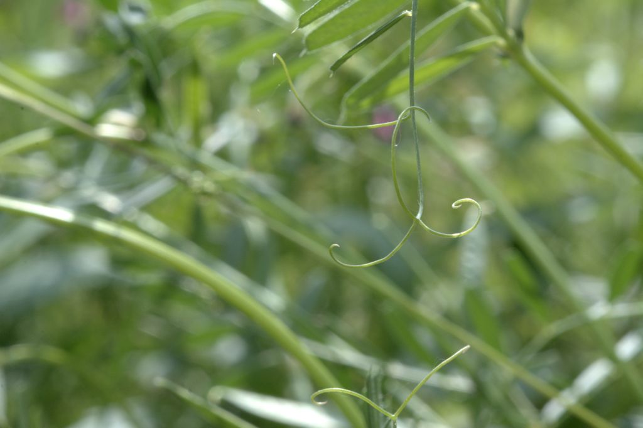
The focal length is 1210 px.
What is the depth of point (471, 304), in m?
0.234
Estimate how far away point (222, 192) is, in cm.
24.2
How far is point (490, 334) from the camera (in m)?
0.233
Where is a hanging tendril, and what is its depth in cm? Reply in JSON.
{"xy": [396, 184], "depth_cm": 14.4}
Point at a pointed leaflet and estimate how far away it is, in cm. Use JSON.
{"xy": [431, 71], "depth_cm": 19.2}
